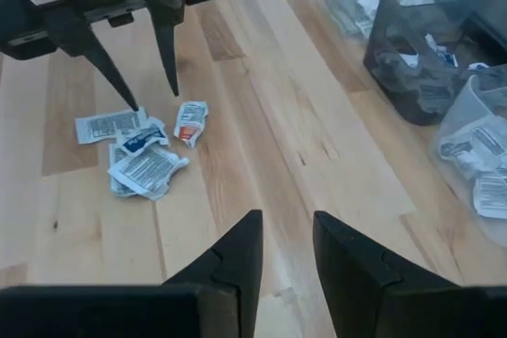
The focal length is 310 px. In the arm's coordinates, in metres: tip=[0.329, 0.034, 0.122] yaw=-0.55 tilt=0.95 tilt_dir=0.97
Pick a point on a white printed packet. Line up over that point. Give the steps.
White printed packet: pixel (193, 112)
Where the gripper would land: (261, 299)
Gap right in the picture ~ -0.067 m
Gap up in the picture ~ 0.171 m
Picture right, in the arm's axes = (cos(yaw), sin(yaw)) = (cos(-0.55), sin(-0.55)) = (0.853, -0.523)
Picture up, in the arm's axes = (-sin(yaw), cos(yaw)) = (0.523, 0.853)
Move = gap right * picture right + gap up * picture up = -0.067 * (0.853, -0.523) + 0.171 * (0.523, 0.853) = (0.032, 0.181) m
Goal = tip + move = (0.329, 0.034) + (0.032, 0.181) = (0.361, 0.215) m
Distance to move = sqrt(0.032**2 + 0.181**2) = 0.184 m
Already lined up (within 0.02 m)? 0.184 >= 0.02, so no
